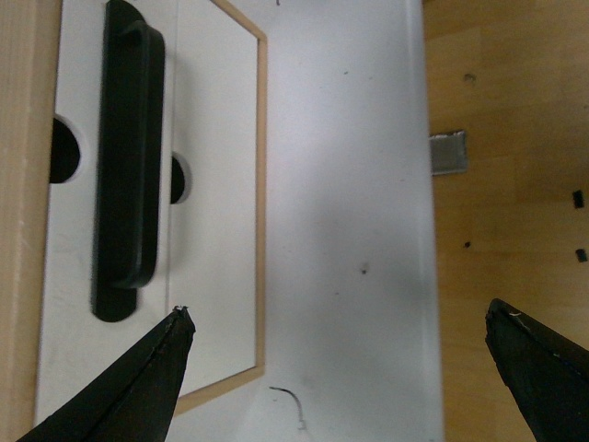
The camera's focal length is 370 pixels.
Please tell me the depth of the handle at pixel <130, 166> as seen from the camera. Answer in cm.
Close to 21.8 cm.
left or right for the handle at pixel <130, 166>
It's left for the handle at pixel <130, 166>.
